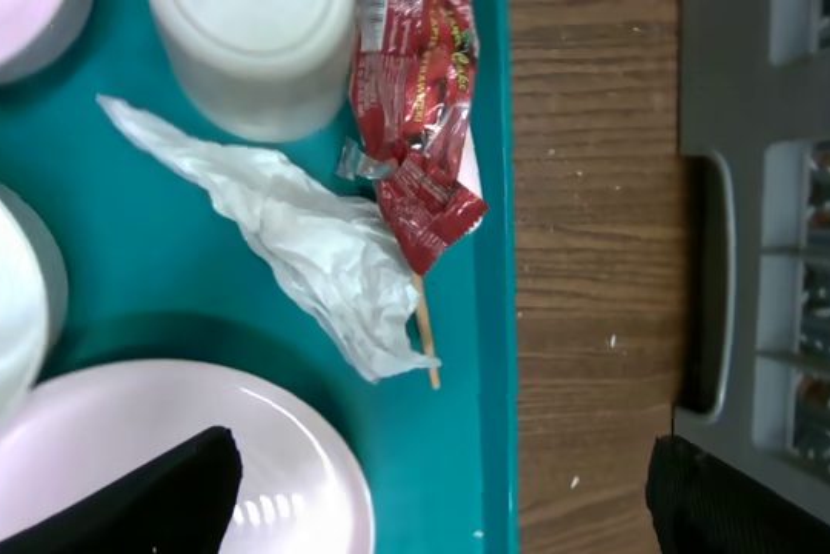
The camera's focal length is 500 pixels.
Query: Compared with the small red snack wrapper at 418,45, is the white napkin at 318,236 down or up in the picture? Return JSON.
Result: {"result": "down"}
Query: Does the small red snack wrapper show up to the left of the hand in the frame? Return JSON.
Result: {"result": true}
Query: Which way do you shift the gripper sideways to widen the gap between it and the white napkin at 318,236? Return JSON.
Result: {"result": "right"}
